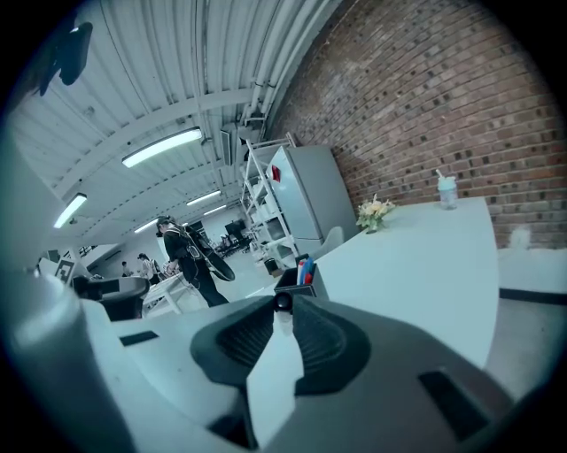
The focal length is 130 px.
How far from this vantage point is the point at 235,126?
1.93 m

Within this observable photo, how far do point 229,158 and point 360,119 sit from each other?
2.71 m

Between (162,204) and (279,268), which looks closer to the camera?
(279,268)

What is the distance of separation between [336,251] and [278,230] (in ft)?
5.94

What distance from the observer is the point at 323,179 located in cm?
115.6

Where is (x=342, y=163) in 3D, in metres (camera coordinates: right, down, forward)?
(0.605, -0.670, 1.242)

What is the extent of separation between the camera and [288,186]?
3.890 feet

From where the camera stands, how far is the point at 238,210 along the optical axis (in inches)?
166.57

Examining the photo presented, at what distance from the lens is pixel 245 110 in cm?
160.6

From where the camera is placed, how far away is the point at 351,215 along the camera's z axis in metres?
1.27

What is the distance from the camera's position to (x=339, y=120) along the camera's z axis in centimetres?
102.0

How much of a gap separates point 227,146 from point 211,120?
577 millimetres

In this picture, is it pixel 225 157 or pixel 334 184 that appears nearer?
pixel 334 184

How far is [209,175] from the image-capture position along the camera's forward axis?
11.357ft

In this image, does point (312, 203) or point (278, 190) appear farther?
point (278, 190)

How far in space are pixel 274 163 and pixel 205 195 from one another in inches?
143.31

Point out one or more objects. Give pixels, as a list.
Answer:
- holder (292,282)
- bottle (447,190)

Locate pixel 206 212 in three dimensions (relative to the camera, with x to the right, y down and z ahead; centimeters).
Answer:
(-247.1, -48.3, 393.2)
